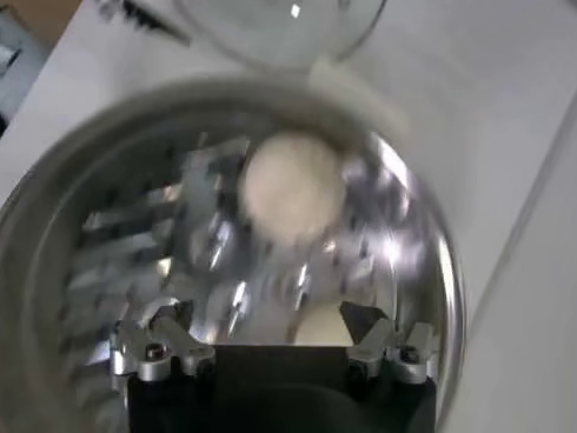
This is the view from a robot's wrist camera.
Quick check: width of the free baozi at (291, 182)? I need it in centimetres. 8.3
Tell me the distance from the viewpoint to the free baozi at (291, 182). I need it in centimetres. 26.6
